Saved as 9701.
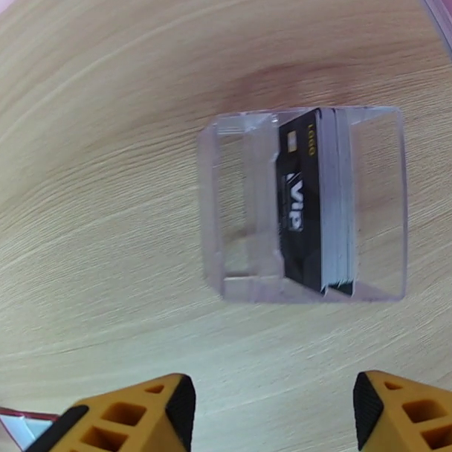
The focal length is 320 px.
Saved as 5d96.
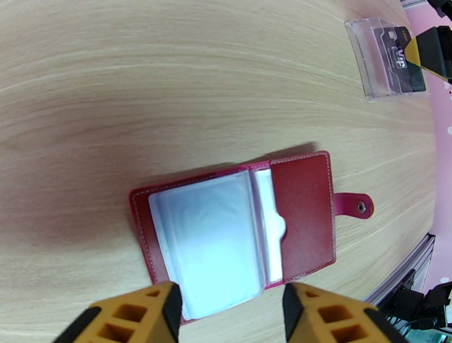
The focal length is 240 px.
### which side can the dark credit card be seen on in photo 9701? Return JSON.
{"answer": "right"}

